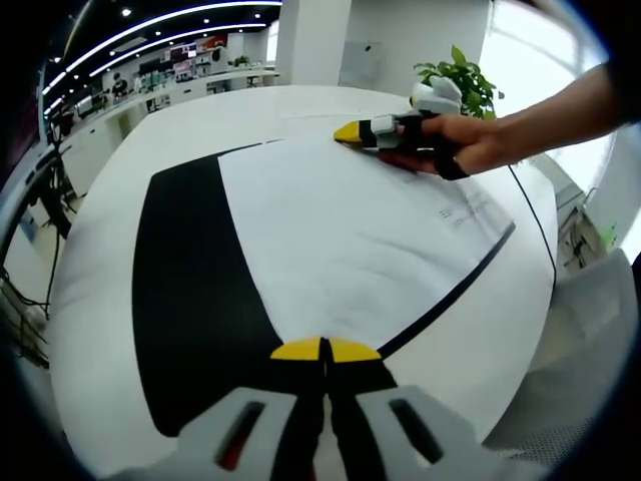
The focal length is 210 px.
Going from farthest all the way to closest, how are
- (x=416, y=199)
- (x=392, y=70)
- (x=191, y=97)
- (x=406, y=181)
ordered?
(x=392, y=70) → (x=191, y=97) → (x=406, y=181) → (x=416, y=199)

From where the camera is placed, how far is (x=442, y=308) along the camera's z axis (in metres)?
0.145

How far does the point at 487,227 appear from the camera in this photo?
20.8 centimetres

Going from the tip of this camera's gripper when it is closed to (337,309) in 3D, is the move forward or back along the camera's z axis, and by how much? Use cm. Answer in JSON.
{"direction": "forward", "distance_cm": 2.0}

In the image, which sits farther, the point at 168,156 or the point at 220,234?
the point at 168,156

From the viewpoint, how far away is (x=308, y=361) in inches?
3.25

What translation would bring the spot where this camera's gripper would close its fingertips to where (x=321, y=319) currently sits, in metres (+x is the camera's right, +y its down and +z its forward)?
(-0.005, -0.008, 0.014)

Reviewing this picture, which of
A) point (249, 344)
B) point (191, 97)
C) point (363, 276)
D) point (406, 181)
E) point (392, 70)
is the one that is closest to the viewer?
point (249, 344)

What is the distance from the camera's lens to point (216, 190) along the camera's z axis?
21.1 cm

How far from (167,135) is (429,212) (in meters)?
0.530

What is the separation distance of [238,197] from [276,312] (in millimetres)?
130

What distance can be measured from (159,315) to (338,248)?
152 millimetres

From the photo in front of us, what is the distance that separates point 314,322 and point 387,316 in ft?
0.162

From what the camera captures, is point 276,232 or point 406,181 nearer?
point 276,232

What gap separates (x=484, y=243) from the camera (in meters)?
0.189

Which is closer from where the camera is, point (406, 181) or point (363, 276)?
point (363, 276)

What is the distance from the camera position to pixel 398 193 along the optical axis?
227 mm

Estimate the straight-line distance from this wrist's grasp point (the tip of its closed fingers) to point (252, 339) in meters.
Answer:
0.048

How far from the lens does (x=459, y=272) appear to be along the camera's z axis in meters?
0.160

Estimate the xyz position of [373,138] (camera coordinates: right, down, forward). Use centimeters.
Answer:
(6.7, -13.6, 25.5)

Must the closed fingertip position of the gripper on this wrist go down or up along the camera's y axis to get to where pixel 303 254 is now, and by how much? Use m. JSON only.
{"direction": "up", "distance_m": 0.048}

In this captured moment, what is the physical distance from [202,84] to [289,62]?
120.0 centimetres

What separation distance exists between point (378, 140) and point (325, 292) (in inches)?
8.44

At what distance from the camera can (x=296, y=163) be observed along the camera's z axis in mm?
254

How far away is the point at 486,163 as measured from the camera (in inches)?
6.77

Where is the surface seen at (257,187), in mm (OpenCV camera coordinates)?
(-71, -57, 217)

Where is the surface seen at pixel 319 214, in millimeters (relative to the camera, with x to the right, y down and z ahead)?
(-3, -23, 194)
